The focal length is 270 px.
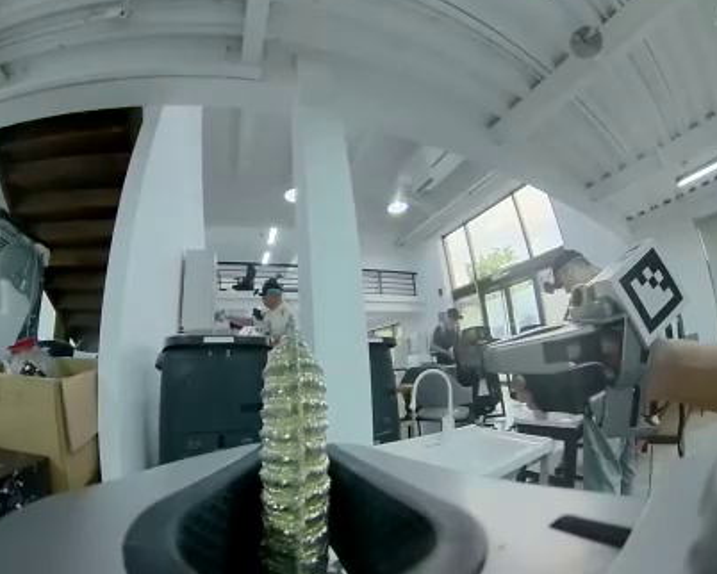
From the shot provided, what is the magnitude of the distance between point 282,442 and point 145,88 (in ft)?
6.284

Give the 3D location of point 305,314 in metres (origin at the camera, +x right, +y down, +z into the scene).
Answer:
(-0.211, 0.111, 1.074)

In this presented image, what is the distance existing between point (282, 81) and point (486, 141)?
176.9 centimetres

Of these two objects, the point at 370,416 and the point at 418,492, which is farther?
the point at 370,416

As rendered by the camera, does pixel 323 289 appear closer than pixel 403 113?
Yes

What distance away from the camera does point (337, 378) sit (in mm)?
962

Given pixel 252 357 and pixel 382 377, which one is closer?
pixel 252 357

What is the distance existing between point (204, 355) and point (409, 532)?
1221 mm

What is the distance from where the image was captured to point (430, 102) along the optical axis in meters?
1.924

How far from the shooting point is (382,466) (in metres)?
0.085

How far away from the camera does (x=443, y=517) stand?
2.21 inches

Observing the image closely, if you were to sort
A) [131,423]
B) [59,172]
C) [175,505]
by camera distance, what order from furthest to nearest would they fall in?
[59,172]
[131,423]
[175,505]

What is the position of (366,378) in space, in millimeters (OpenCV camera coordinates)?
(38, 352, 1014)

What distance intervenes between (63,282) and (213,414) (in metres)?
2.271

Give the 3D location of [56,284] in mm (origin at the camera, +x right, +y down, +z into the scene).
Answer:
(-2768, -103, 1549)

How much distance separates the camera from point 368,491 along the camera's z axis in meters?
0.076

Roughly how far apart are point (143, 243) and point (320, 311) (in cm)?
99.2

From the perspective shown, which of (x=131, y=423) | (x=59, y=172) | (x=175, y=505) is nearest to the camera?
(x=175, y=505)

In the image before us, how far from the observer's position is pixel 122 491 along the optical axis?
0.153 ft

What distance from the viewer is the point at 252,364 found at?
3.728 feet

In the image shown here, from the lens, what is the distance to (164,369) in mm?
958

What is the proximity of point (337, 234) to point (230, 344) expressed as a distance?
2.268ft

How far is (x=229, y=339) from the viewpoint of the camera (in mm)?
1054
